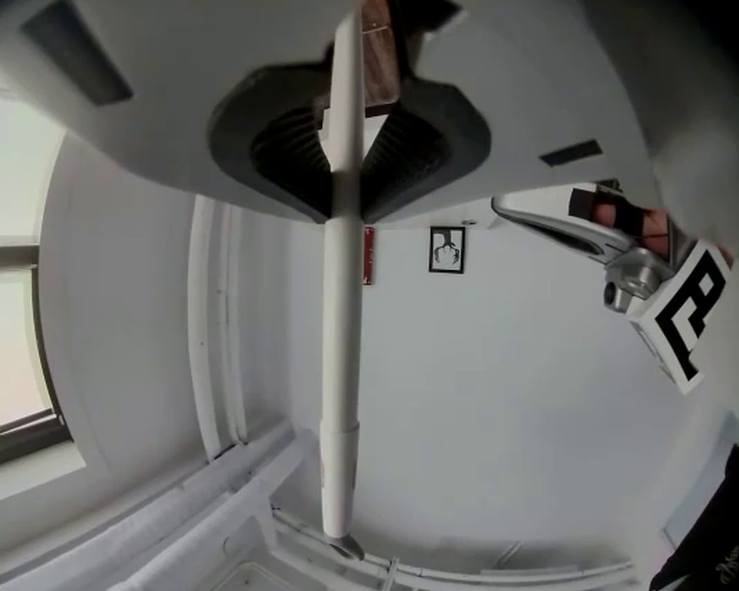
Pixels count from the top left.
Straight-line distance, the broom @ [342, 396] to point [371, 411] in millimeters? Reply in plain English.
Just about 1062 mm.
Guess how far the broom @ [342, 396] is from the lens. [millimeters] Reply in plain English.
Roughly 101 mm from the viewpoint.
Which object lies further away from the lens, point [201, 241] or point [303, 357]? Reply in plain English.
The farther one is point [303, 357].
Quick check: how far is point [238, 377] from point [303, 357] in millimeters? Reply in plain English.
Close to 380 mm.
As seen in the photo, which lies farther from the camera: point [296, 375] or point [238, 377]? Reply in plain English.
Point [296, 375] is the farther one.
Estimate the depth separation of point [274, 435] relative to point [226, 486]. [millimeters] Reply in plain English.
412 mm.
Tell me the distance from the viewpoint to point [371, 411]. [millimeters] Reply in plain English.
Somewhere near 1003 mm.
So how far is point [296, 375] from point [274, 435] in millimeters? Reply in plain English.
Close to 416 mm.
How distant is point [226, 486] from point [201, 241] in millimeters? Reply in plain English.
I get 1168 mm.
